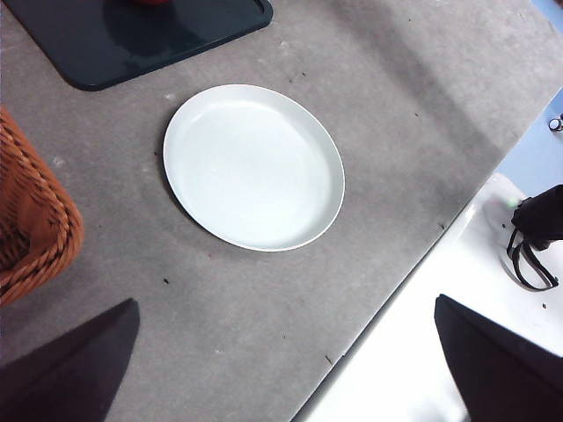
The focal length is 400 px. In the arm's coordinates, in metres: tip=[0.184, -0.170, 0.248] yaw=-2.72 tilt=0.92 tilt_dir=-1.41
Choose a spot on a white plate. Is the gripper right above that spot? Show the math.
White plate: pixel (253, 168)
Spot straight below the gripper: (198, 388)
Error right in the image ≈ 0.032 m
Error up in the image ≈ 0.206 m
Image right, in the arm's axes = (cos(yaw), sin(yaw)) = (cos(-2.72), sin(-2.72)) = (-0.912, -0.409)
Image up, in the arm's axes = (-sin(yaw), cos(yaw)) = (0.409, -0.912)
Move = error right * image right + error up * image up = 0.032 * (-0.912, -0.409) + 0.206 * (0.409, -0.912) = (0.055, -0.201) m
New position = tip + move = (0.184, -0.170) + (0.055, -0.201) = (0.239, -0.371) m
Distance to move = sqrt(0.055^2 + (-0.201)^2) = 0.208 m
Lined up (within 0.02 m)? 0.208 >= 0.02, so no
